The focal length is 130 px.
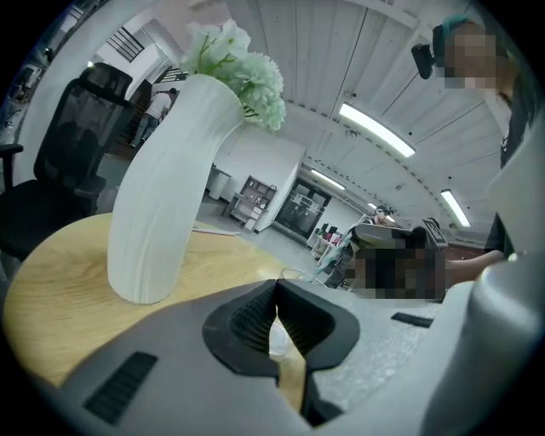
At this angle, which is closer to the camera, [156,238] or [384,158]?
[156,238]

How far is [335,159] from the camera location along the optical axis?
3.329 m

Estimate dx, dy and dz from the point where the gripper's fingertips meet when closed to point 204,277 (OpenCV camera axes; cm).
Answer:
(-13.0, 5.3, 9.0)

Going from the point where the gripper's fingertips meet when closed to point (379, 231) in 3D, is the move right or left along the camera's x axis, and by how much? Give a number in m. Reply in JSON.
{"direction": "right", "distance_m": 0.156}

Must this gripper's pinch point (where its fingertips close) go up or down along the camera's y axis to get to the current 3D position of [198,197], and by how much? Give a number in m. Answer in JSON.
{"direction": "up", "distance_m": 0.075}

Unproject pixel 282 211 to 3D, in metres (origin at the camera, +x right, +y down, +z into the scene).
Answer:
(0.308, -0.208, 4.925)

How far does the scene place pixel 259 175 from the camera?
3.499m

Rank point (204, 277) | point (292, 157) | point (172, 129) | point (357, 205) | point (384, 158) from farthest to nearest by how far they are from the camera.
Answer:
1. point (357, 205)
2. point (292, 157)
3. point (384, 158)
4. point (204, 277)
5. point (172, 129)

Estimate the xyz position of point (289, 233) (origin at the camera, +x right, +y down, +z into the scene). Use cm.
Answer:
(57.4, 65.1, 494.3)

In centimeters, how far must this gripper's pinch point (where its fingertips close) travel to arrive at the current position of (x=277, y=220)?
483.8

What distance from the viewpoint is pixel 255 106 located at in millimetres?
109

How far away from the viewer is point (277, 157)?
349.0 cm

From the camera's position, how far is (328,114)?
1.987 m

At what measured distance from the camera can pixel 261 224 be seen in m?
3.572

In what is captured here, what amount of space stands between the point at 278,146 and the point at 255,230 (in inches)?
99.39

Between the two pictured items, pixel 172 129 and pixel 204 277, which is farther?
pixel 204 277

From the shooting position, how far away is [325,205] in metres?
4.860

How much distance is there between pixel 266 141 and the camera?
347.2cm

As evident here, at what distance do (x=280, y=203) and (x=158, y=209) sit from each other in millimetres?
4447

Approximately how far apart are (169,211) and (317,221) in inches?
201.66

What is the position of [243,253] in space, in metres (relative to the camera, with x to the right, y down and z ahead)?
(-0.094, 0.113, 0.386)

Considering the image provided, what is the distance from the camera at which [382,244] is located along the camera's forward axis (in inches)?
6.37

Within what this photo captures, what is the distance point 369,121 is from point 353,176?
2.656 metres

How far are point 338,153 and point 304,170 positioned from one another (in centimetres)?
175.7

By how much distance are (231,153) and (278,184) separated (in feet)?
5.509

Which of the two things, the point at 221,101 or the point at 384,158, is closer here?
the point at 221,101

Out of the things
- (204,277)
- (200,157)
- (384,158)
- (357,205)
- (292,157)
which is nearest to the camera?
(200,157)
